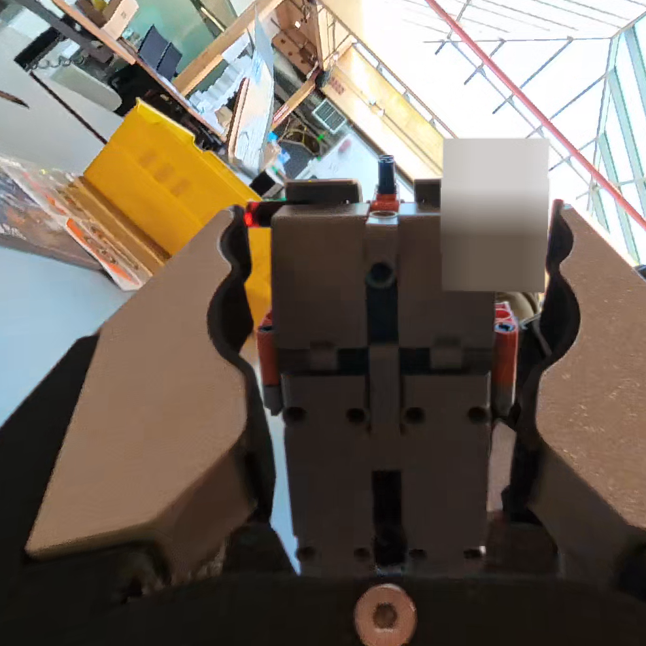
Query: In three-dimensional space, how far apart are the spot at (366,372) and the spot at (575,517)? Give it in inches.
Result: around 2.9 in
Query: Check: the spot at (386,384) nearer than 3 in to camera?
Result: no
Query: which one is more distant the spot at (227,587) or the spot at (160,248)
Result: the spot at (160,248)
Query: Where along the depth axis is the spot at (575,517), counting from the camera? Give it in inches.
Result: around 2.6 in
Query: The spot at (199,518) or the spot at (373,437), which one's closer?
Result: the spot at (199,518)
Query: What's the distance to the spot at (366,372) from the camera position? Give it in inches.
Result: around 5.4 in
